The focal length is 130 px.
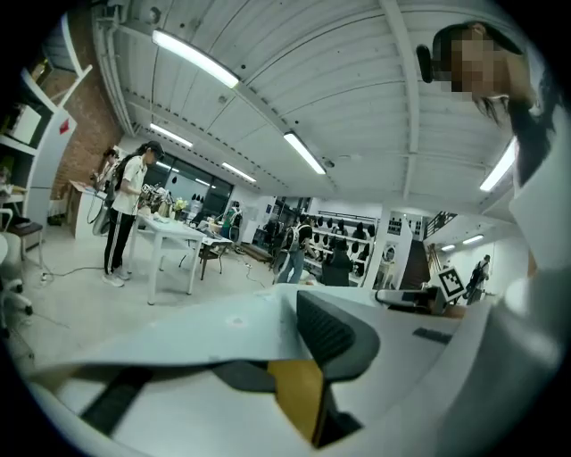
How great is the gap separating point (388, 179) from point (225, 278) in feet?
12.808

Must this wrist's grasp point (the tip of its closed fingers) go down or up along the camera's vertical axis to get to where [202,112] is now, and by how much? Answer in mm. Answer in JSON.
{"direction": "up", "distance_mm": 2373}

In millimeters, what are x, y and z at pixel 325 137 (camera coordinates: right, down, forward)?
(702, -1582, 2072)

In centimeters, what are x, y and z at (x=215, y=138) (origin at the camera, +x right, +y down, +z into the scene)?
(-180.0, -227.8, 286.4)

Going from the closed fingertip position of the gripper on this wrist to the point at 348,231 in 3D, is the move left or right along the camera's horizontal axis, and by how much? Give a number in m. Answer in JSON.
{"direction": "right", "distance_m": 1.515}

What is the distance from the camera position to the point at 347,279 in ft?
4.389

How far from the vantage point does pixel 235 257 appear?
381.8 cm

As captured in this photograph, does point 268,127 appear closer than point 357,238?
Yes

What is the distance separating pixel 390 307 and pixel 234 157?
13.627ft

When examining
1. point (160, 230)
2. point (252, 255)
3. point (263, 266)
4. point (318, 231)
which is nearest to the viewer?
point (160, 230)

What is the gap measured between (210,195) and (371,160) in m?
4.642

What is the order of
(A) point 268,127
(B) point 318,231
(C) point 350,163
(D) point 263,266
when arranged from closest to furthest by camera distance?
(A) point 268,127
(C) point 350,163
(B) point 318,231
(D) point 263,266

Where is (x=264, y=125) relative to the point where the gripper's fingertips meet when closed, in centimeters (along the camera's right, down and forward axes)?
(-39.9, -196.1, 203.9)

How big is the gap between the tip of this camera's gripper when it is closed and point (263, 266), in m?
4.023

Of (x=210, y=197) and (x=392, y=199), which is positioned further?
(x=210, y=197)

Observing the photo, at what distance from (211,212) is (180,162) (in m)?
2.029

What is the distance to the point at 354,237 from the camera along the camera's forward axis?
2791mm

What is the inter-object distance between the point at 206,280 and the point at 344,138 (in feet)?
10.666

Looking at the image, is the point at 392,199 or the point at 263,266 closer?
the point at 392,199

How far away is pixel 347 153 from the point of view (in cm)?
224.9

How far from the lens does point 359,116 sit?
4.613 feet

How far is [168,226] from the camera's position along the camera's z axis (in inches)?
43.73

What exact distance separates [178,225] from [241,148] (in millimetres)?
2708

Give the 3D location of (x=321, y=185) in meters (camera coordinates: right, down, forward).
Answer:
(1.122, -1.306, 3.994)

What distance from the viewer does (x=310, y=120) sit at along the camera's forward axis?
5.904 ft

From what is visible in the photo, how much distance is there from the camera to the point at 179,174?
357.8 cm

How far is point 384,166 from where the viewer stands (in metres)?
2.160
